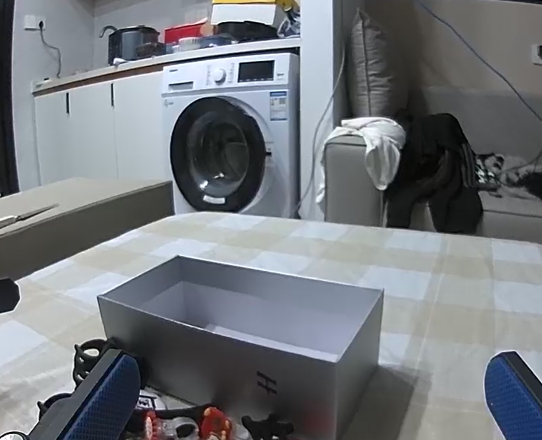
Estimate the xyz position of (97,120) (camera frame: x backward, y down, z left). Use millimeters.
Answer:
(-1984, -518, 912)

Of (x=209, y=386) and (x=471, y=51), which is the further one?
(x=471, y=51)

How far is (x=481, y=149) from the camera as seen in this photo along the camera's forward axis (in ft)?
4.920

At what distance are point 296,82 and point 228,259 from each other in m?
1.095

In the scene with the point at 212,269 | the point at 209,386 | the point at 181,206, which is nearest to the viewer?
the point at 209,386

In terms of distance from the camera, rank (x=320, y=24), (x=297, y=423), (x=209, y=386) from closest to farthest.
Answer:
(x=297, y=423), (x=209, y=386), (x=320, y=24)

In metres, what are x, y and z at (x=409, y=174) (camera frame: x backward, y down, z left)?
(-1.217, -0.141, -0.424)

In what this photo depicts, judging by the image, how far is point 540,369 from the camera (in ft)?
0.827

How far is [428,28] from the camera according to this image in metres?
1.648

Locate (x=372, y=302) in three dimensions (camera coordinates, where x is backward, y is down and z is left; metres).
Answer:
(-0.275, 0.057, -0.070)

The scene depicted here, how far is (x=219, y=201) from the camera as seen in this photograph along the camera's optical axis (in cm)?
158.4

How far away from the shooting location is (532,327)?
0.312 metres

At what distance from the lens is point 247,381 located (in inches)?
8.79

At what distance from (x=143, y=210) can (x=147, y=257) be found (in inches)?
9.92

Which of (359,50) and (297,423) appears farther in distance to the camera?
(359,50)

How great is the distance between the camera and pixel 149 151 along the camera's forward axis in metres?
1.863

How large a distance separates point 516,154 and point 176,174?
1.374 m

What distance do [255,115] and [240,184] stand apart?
0.870 feet

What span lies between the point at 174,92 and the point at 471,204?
3.968 feet

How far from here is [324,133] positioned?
4.780 ft

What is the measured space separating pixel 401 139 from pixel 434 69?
723 millimetres

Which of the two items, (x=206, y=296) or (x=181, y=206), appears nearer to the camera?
(x=206, y=296)

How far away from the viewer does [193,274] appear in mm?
353
